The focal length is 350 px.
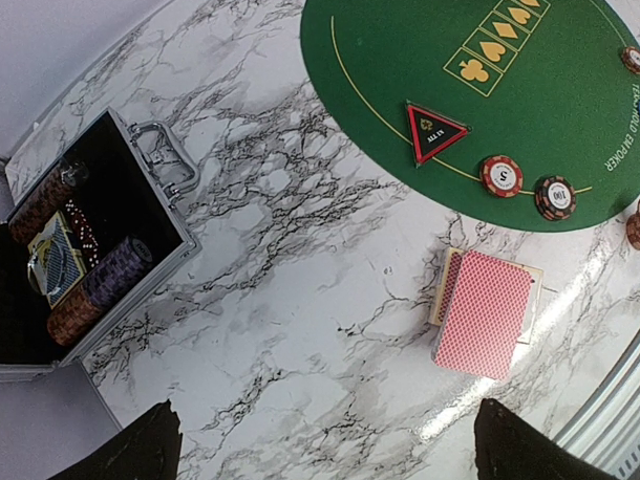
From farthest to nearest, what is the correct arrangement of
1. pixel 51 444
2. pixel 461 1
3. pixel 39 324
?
1. pixel 461 1
2. pixel 39 324
3. pixel 51 444

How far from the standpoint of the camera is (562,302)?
0.896 feet

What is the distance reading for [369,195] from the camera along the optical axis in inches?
12.32

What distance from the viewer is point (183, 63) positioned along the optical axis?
0.369 meters

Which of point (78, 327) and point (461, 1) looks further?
point (461, 1)

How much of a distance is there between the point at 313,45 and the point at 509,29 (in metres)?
0.238

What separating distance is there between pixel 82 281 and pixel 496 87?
0.461m

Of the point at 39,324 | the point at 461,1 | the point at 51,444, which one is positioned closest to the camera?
the point at 51,444

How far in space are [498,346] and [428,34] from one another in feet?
1.079

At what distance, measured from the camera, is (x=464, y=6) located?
1.128 feet

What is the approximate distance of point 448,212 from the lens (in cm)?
30.2

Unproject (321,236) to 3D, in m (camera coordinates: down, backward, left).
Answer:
(-0.003, -0.311, -0.001)

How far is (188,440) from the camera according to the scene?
0.944 ft

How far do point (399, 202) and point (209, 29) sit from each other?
0.319 m

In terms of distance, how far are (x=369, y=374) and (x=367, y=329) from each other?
39 millimetres

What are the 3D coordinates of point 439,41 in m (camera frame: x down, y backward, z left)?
(-0.221, -0.336, -0.132)

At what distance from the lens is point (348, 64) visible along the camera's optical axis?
340mm

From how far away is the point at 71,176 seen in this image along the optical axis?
32.1 cm

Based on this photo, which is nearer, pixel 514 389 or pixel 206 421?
pixel 514 389

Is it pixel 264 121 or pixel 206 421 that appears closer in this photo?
pixel 206 421

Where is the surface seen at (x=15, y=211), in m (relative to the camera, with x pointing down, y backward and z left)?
(-0.036, -0.319, 0.370)

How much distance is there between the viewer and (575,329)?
26.7 centimetres

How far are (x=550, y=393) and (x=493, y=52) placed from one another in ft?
1.179
